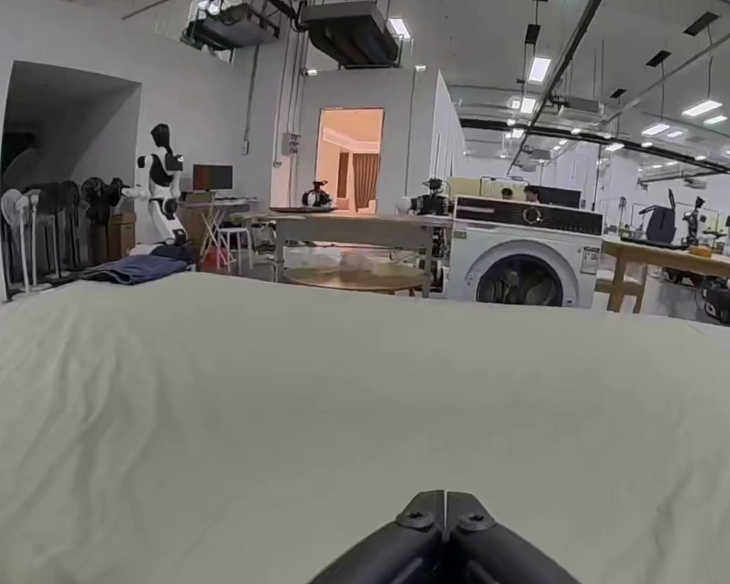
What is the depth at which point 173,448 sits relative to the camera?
0.372 m

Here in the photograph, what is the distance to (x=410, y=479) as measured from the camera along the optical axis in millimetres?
336

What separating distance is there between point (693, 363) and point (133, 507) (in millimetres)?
898

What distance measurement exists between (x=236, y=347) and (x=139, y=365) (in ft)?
0.550

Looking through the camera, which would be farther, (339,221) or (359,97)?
(359,97)

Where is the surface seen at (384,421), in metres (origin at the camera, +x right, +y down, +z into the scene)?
(0.019, 0.149, 0.438)

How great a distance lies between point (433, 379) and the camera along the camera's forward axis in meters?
0.546

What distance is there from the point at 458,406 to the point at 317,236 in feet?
4.629

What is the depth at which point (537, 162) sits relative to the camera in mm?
7523

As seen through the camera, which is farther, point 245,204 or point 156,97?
point 245,204

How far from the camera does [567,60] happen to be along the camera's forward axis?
219.09 inches

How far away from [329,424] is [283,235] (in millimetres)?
1573

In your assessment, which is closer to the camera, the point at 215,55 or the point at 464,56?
the point at 215,55

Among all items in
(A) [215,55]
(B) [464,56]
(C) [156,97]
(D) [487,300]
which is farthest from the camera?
(B) [464,56]

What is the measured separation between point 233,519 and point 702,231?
23.933 feet

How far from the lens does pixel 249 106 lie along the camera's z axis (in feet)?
19.934

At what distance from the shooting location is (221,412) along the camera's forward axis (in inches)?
17.56

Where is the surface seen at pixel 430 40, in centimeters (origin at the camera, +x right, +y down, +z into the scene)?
(124.7, -590.5, 796.7)

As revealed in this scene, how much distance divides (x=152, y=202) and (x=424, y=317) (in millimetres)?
3756

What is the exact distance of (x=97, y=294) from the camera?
2.936ft

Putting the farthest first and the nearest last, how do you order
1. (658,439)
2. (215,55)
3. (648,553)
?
(215,55)
(658,439)
(648,553)

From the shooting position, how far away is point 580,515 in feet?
0.879

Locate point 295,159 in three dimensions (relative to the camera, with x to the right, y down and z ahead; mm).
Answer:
(-1279, -2330, 6727)
